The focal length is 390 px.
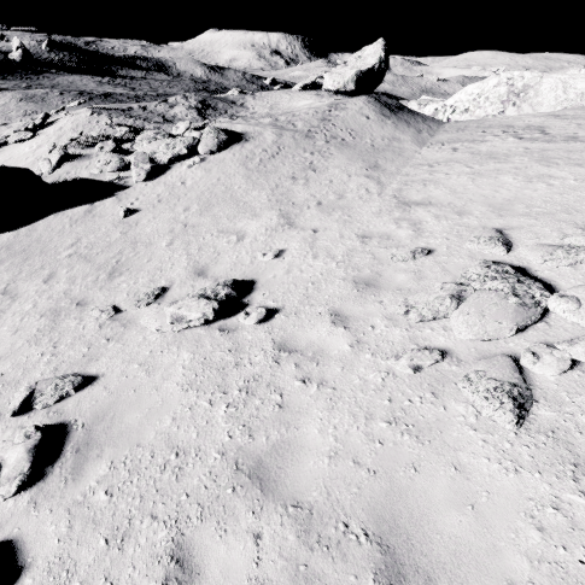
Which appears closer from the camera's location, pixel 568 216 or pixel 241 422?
pixel 241 422

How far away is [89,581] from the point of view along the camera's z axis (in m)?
3.76

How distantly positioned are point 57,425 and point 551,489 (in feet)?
20.5

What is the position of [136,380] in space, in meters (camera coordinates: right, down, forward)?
(-2.57, 1.45, 6.24)

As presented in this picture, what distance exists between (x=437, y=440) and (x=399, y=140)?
14925 mm

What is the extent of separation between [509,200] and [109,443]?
9515 millimetres

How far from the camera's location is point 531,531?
339cm

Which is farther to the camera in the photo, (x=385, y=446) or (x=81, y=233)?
(x=81, y=233)

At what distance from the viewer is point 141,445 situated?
5086 mm

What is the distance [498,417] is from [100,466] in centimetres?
485

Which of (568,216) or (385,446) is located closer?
(385,446)

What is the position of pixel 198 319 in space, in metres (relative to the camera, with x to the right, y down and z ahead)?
(-1.79, 0.50, 7.21)

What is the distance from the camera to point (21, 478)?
15.8 feet

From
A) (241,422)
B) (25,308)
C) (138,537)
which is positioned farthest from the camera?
(25,308)

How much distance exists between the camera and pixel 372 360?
558 centimetres

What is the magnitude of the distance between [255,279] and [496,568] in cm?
632

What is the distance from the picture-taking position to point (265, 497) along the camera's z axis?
4131mm

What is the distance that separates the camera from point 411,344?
18.6ft

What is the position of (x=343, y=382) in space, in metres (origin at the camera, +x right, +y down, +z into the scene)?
(0.68, 1.24, 5.32)

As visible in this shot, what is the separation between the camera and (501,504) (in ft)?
11.9

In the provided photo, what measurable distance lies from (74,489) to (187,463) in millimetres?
1457

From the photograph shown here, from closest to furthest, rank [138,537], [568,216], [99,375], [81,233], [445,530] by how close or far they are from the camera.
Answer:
[445,530]
[138,537]
[99,375]
[568,216]
[81,233]

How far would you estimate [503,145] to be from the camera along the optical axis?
13.7 metres
